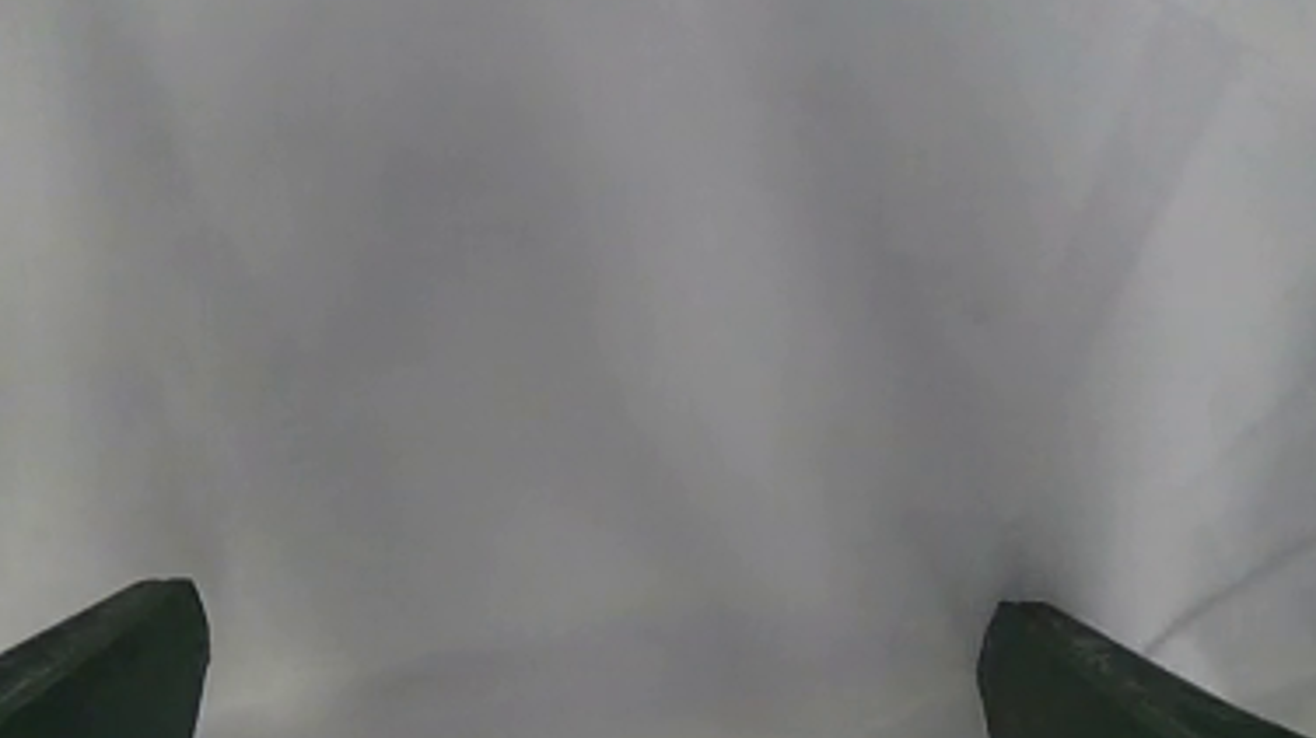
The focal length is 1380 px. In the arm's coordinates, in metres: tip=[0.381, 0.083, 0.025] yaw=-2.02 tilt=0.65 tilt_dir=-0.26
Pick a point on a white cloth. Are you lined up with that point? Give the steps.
White cloth: at (624, 176)
Going straight down, the gripper lands at: (598, 611)
Gap right in the image ≈ 0.003 m
Gap up in the image ≈ 0.049 m
Image right, in the arm's axes = (cos(yaw), sin(yaw)) = (cos(-2.02), sin(-2.02)) = (-0.434, -0.901)
Image up, in the arm's axes = (-sin(yaw), cos(yaw)) = (0.901, -0.434)
Move = gap right × image right + gap up × image up = 0.003 × (-0.434, -0.901) + 0.049 × (0.901, -0.434) = (0.043, -0.024) m
Goal = tip + move = (0.381, 0.083) + (0.043, -0.024) = (0.424, 0.059) m
Length of the move = √(0.043² + (-0.024)²) = 0.049 m
Lined up (within 0.02 m)? 0.049 ≥ 0.02, so no
